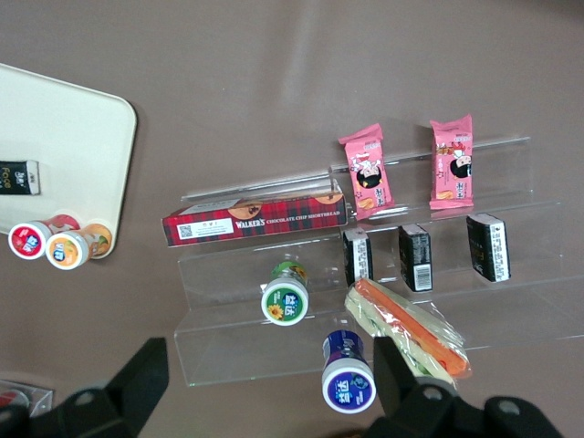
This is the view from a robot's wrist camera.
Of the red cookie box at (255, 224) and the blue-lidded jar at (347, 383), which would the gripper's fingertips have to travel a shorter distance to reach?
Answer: The blue-lidded jar.
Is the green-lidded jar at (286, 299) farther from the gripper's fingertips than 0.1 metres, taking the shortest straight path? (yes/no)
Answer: Yes.
